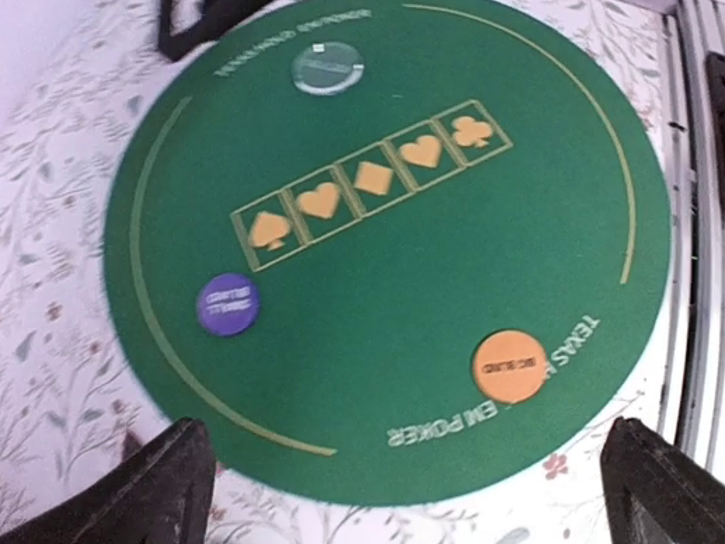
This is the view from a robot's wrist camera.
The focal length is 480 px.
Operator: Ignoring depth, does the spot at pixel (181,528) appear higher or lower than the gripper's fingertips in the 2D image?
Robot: In the 2D image, the spot at pixel (181,528) appears lower than the gripper's fingertips.
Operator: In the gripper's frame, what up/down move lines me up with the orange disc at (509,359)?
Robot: The gripper should go 13.3 centimeters down.
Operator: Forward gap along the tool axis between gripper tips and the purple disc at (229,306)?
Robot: The purple disc at (229,306): 20.0 centimeters.
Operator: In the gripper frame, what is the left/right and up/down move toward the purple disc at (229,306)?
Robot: Move 12.9 centimeters left and 11.5 centimeters down.
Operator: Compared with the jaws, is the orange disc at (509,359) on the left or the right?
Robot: From what I can see, right.
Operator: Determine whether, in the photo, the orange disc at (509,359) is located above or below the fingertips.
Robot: The orange disc at (509,359) appears above the fingertips in the photo.
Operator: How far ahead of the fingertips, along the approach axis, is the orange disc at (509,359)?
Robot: About 16.9 centimeters, forward only.
